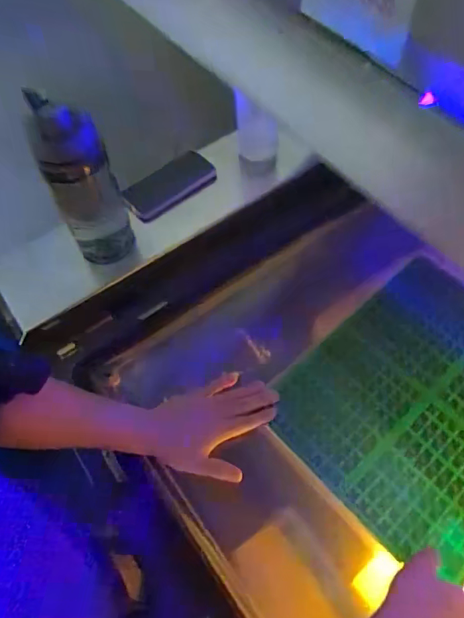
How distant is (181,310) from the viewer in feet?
2.362

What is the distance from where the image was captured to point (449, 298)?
2.284ft

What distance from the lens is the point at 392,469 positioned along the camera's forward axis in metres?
0.590

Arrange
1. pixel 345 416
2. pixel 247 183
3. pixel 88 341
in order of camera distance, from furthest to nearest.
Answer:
pixel 247 183 > pixel 88 341 > pixel 345 416

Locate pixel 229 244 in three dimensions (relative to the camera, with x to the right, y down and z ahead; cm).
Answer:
(-0.5, -10.5, 74.8)

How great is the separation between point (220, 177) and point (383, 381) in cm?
44.4

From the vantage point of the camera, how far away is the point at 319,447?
1.993ft

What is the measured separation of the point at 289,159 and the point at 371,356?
14.27 inches

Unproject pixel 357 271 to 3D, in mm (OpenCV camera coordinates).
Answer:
(227, -67, 838)

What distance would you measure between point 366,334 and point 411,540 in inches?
10.67

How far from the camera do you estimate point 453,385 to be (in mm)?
640

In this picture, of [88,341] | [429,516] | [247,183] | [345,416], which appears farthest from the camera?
[247,183]

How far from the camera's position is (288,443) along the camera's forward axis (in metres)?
0.611

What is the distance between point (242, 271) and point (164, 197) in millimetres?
179

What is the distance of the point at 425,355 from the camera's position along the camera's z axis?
663mm

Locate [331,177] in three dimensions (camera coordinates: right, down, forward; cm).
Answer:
(15.8, -21.0, 73.8)

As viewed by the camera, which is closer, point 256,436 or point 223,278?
point 256,436

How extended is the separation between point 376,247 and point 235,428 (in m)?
0.426

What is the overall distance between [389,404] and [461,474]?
0.118 m

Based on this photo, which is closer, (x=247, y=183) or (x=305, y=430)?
(x=305, y=430)

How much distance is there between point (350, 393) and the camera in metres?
0.641

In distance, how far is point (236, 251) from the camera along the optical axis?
74.9cm

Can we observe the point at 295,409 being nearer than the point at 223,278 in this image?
Yes
